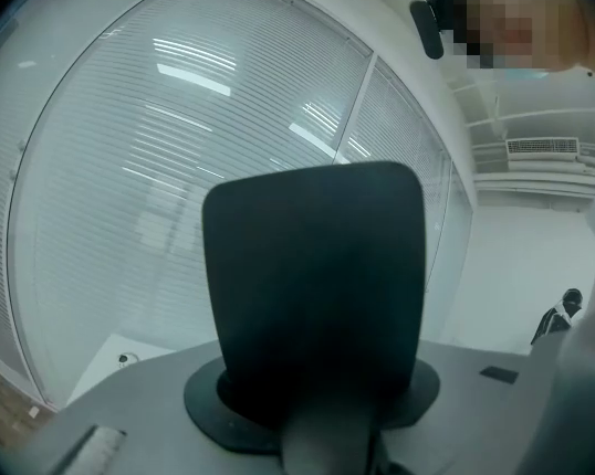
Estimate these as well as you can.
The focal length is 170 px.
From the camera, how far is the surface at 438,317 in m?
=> approximately 1.25 m
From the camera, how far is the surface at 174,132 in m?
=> approximately 0.37 m
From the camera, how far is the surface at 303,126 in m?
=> approximately 0.54 m
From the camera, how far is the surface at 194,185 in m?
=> approximately 0.42 m
